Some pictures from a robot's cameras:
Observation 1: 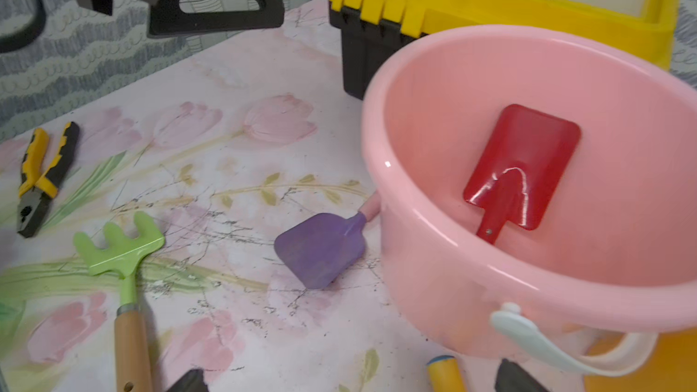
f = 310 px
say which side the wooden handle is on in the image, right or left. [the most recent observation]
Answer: Left.
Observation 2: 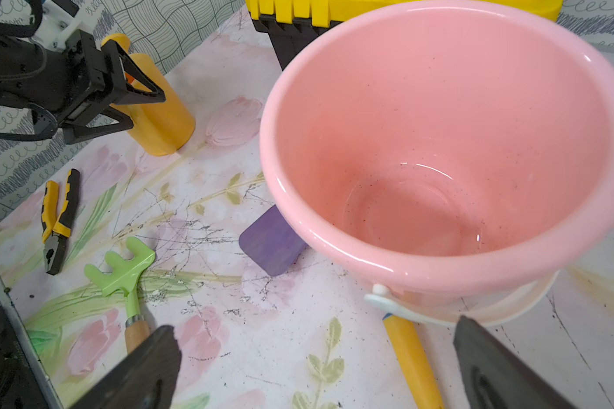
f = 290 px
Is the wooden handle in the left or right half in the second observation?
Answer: Left.
